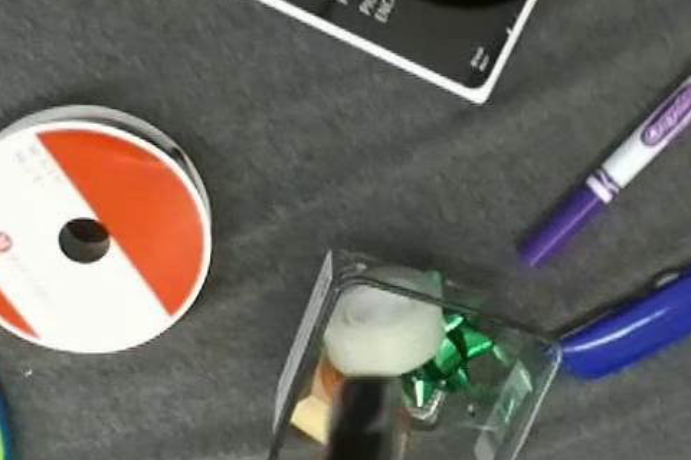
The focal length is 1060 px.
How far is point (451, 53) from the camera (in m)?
0.454
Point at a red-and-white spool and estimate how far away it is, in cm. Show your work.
Position in the image: (81, 212)
Edge pixels: (80, 107), (80, 351)
Size in pixels = 351 - 107 = 244 px
Physical size ≈ 10.3 cm
Depth = focal length * physical size / size in pixels = 1060 * 10.3 / 244 = 44.7 cm
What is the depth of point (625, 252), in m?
0.520
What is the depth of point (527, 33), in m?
0.463
